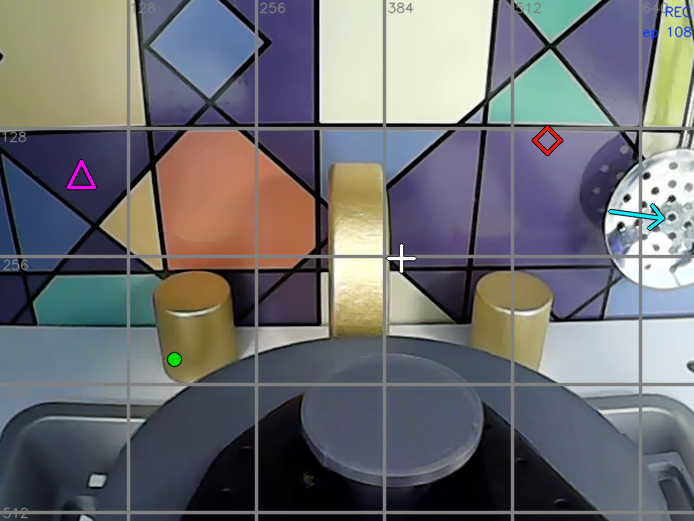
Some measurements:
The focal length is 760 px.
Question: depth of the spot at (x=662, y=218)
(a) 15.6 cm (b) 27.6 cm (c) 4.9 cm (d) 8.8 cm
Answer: b

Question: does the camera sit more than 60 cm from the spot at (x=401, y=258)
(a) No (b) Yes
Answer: a

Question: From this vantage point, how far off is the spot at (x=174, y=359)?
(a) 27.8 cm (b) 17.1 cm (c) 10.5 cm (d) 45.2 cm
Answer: a

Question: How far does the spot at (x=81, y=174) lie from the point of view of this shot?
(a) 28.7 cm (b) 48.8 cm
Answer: a

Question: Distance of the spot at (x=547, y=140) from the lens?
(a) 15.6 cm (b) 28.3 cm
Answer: b

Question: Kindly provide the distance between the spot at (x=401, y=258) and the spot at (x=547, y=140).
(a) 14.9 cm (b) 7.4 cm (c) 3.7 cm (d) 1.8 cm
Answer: b

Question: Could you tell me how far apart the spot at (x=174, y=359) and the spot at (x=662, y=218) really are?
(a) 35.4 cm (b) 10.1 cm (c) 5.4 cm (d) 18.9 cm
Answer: d

